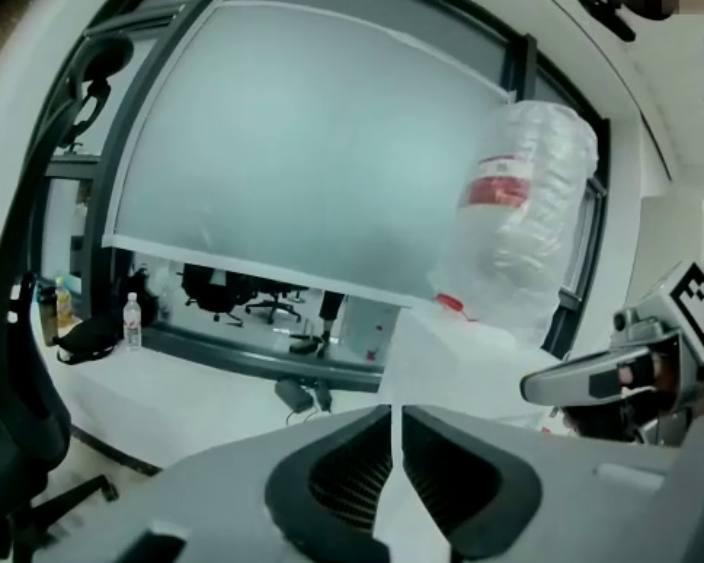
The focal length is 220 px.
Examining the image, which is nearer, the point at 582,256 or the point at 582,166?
the point at 582,166

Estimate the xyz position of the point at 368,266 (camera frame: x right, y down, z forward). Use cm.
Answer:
(6.6, -6.0, 88.7)

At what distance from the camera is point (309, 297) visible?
346.0 centimetres

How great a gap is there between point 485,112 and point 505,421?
127.2 cm

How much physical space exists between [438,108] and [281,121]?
2.164ft

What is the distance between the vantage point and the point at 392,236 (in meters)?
0.875

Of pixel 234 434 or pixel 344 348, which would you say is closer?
pixel 234 434

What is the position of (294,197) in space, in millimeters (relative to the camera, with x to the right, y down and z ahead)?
(-220, -315, 813)

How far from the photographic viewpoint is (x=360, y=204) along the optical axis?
84.2 centimetres

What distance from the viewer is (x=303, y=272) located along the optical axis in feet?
2.834

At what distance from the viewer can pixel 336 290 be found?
2.920 feet

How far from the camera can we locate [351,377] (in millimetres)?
909

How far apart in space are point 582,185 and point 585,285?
1276 mm

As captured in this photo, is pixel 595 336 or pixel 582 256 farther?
pixel 582 256

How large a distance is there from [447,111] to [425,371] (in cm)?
107.9

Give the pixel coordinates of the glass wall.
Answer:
(310, 150)

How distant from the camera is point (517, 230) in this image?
11.67 inches

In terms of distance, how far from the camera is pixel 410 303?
0.930 meters
